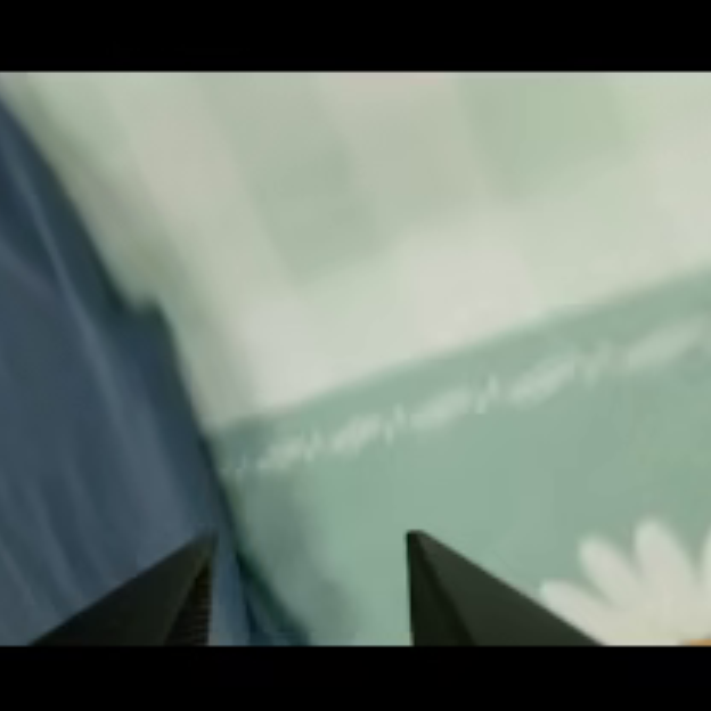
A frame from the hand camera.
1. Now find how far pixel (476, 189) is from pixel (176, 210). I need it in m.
0.119 meters.
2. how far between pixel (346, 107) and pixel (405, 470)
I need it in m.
0.130 meters.
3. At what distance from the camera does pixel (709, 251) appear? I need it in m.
0.233 meters.
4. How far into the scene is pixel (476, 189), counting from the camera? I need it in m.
0.260 meters.
